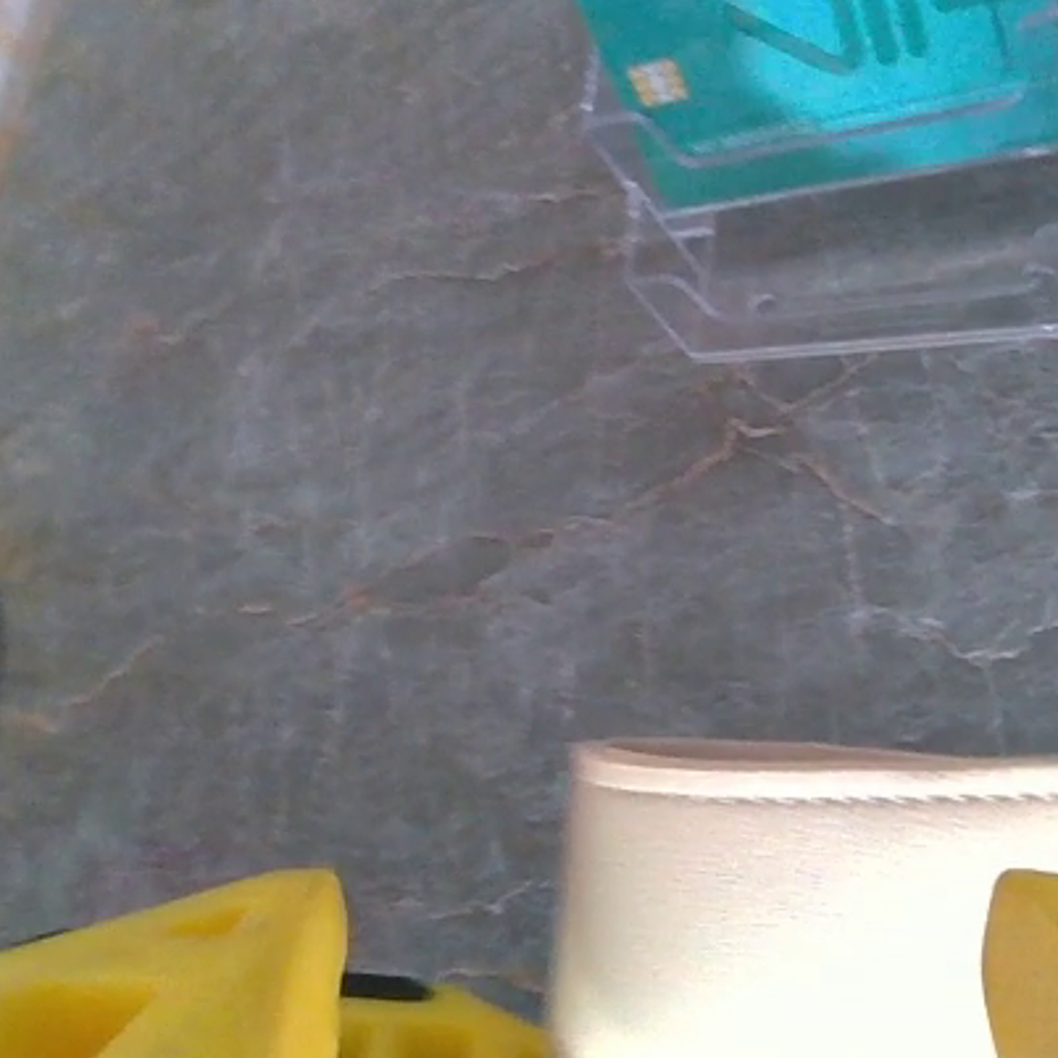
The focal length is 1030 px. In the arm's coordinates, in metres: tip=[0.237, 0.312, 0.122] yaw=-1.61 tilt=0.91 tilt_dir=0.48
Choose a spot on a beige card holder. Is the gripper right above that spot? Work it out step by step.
Beige card holder: at (767, 1001)
Where the gripper would land: (785, 909)
Offset right in the picture ≈ -0.004 m
Offset up in the picture ≈ -0.009 m
Picture right, in the arm's axes = (cos(yaw), sin(yaw)) = (cos(-1.61), sin(-1.61)) = (-0.039, -0.999)
Picture up, in the arm's axes = (-sin(yaw), cos(yaw)) = (0.999, -0.039)
Move = offset right × picture right + offset up × picture up = -0.004 × (-0.039, -0.999) + (-0.009) × (0.999, -0.039) = (-0.009, 0.004) m
New position = tip + move = (0.237, 0.312) + (-0.009, 0.004) = (0.228, 0.316) m
Distance to move = √((-0.009)² + 0.004²) = 0.010 m
Lined up (within 0.02 m)? 0.010 < 0.02, so yes
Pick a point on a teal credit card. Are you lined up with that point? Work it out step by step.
Teal credit card: at (785, 30)
Where the gripper would land: (785, 909)
Offset right in the picture ≈ -0.009 m
Offset up in the picture ≈ 0.151 m
Picture right, in the arm's axes = (cos(yaw), sin(yaw)) = (cos(-1.61), sin(-1.61)) = (-0.039, -0.999)
Picture up, in the arm's axes = (-sin(yaw), cos(yaw)) = (0.999, -0.039)
Move = offset right × picture right + offset up × picture up = -0.009 × (-0.039, -0.999) + 0.151 × (0.999, -0.039) = (0.151, 0.003) m
New position = tip + move = (0.237, 0.312) + (0.151, 0.003) = (0.388, 0.315) m
Distance to move = √(0.151² + 0.003²) = 0.151 m
Lined up (within 0.02 m)? 0.151 ≥ 0.02, so no
